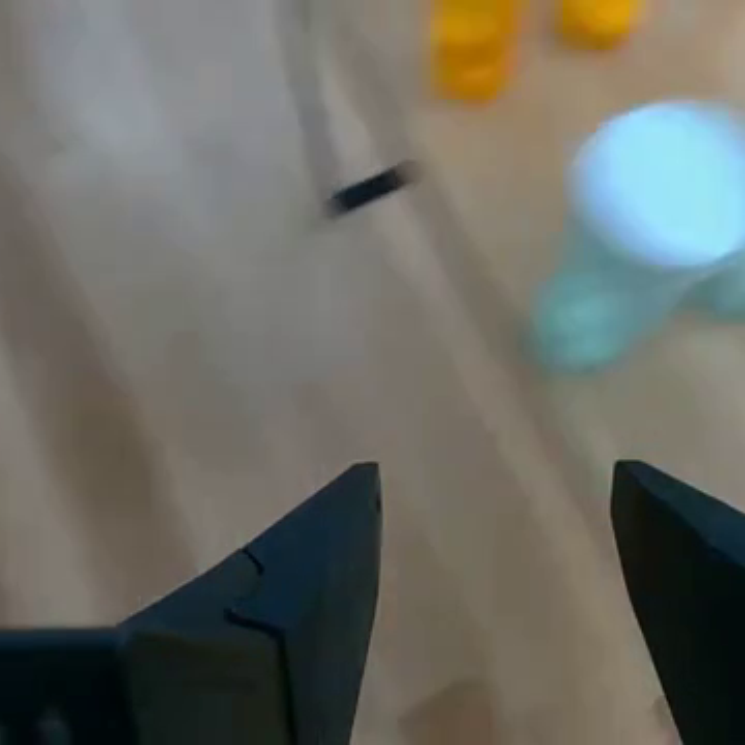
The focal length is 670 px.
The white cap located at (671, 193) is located 5.1 centimetres from the end effector's fingertips.
